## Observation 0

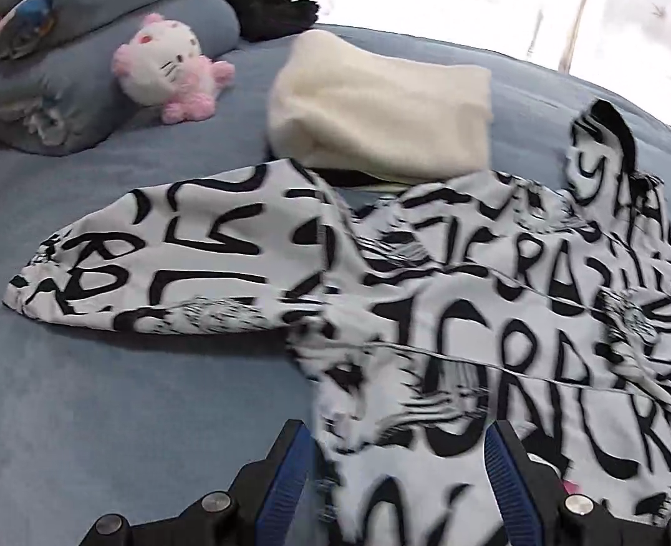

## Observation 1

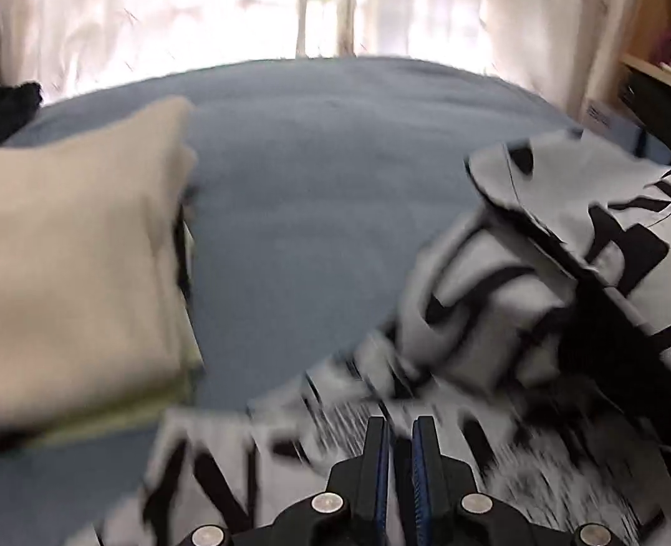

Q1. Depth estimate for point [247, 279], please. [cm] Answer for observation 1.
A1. about 30.4 centimetres

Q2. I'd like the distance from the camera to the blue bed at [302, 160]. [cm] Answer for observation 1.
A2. about 44.2 centimetres

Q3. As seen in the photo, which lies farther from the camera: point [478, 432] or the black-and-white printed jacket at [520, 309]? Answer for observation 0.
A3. the black-and-white printed jacket at [520, 309]

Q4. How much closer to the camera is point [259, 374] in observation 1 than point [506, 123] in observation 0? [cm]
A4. 31.4 centimetres

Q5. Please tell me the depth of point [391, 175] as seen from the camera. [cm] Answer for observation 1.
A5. about 42.6 centimetres

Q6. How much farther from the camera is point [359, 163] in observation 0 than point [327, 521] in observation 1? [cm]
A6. 31.9 centimetres

